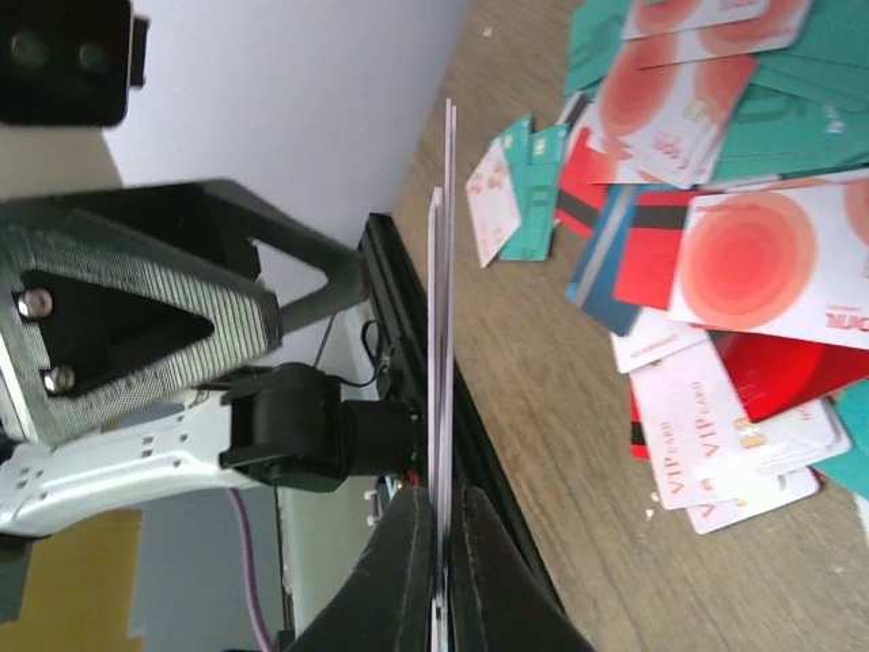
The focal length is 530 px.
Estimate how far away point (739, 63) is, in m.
0.217
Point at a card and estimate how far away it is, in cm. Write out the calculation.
Pixel: (774, 264)
Edge pixels: (769, 192), (769, 333)
Apparent size = 333 - 192 = 141 px
Real size: about 5.4 cm
Distance = focal length * real size / apparent size = 530 * 5.4 / 141 = 20.3 cm
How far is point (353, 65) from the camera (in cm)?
53.3
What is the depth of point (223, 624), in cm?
285.4
